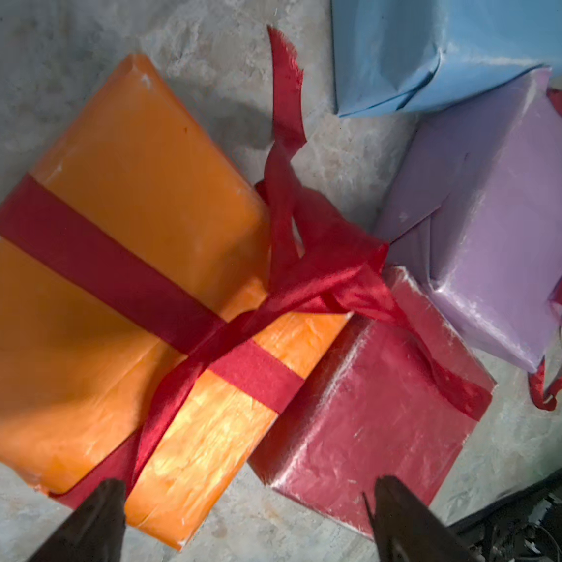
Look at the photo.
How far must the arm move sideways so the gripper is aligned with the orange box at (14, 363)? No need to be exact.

Estimate: 8 cm to the left.

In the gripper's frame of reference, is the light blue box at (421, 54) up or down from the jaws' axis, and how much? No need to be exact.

It's 12 cm up.

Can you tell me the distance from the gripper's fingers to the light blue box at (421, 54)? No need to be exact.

It's 20 cm.

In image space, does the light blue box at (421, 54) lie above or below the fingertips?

In the photo, the light blue box at (421, 54) is above the fingertips.

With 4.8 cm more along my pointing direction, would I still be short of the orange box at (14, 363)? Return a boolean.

false

